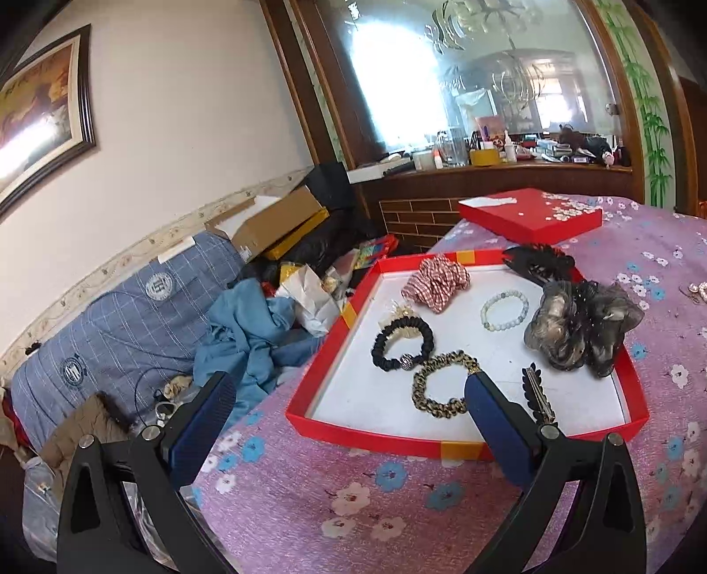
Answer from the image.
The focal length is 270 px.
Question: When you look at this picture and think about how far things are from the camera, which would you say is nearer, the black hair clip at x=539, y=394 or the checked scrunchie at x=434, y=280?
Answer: the black hair clip

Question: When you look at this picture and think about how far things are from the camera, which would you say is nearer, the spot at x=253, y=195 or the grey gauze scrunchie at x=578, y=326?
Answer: the grey gauze scrunchie at x=578, y=326

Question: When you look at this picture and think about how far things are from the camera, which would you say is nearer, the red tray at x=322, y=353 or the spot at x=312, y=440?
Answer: the spot at x=312, y=440

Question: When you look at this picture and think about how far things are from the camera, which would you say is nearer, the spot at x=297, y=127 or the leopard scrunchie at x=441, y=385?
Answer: the leopard scrunchie at x=441, y=385

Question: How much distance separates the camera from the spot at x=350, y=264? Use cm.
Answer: 110 cm

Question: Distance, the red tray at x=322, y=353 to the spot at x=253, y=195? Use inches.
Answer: 55 in

